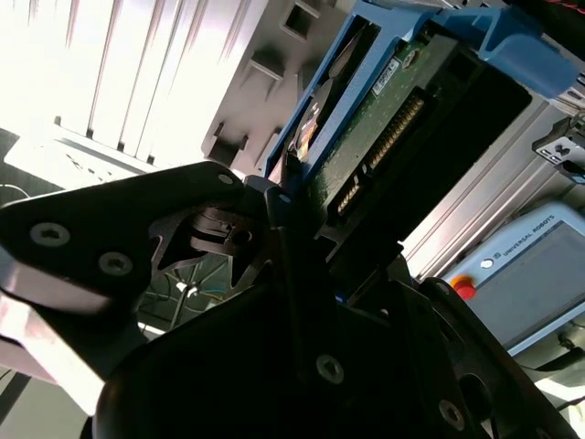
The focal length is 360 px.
(1) Judging by depth only, is the point at [425, 90] nearer to the viewer than the point at [274, 49]?
Solution: Yes
(2) What's the camera depth reading for the point at [517, 92]?
Solution: That's 8.8 centimetres.
(3) How long would a straight line from the point at [274, 49] to the point at [332, 335] be?
Solution: Best guess: 37.8 centimetres.
